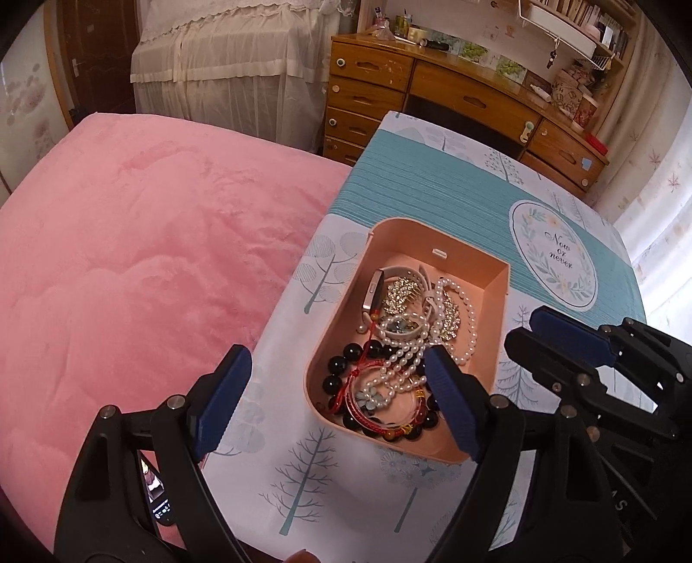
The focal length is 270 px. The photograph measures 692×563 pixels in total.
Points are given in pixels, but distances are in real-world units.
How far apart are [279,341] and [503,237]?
0.302 m

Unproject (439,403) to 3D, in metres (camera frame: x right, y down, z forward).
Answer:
(0.042, 0.055, 0.095)

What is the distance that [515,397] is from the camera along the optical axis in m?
0.194

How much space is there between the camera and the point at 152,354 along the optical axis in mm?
307

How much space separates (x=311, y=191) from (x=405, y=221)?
309 mm

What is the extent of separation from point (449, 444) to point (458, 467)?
0.096 feet

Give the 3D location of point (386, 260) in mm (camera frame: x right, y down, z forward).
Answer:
(46, -11, 256)

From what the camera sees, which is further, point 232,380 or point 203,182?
point 203,182

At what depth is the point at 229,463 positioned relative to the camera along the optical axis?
151mm

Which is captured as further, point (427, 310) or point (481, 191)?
point (481, 191)

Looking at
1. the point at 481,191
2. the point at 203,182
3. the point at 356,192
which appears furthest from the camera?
the point at 203,182

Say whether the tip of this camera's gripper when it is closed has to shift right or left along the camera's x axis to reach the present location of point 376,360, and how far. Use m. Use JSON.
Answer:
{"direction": "right", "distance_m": 0.029}

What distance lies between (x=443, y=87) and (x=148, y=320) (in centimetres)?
110.7

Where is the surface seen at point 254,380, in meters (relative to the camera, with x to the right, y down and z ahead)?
(-0.068, 0.085, 0.191)

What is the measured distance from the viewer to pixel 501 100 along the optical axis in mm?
677

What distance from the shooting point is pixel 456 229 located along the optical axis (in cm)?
30.0

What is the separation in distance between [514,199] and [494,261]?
0.228 metres

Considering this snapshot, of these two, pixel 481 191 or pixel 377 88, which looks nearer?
pixel 481 191

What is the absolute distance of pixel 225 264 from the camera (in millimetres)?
395

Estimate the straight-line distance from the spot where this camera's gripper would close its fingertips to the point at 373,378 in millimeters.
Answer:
84

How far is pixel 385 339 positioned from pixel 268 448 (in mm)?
124

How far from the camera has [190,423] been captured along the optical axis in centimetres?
6.3

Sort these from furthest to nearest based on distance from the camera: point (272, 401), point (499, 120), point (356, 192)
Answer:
point (499, 120) → point (356, 192) → point (272, 401)

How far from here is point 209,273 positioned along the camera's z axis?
0.385 m

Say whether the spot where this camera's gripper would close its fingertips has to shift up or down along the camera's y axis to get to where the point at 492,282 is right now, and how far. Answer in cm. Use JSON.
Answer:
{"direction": "up", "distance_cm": 2.4}

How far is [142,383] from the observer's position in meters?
0.282

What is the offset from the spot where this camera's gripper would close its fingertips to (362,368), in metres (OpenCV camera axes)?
(0.017, 0.038, 0.060)
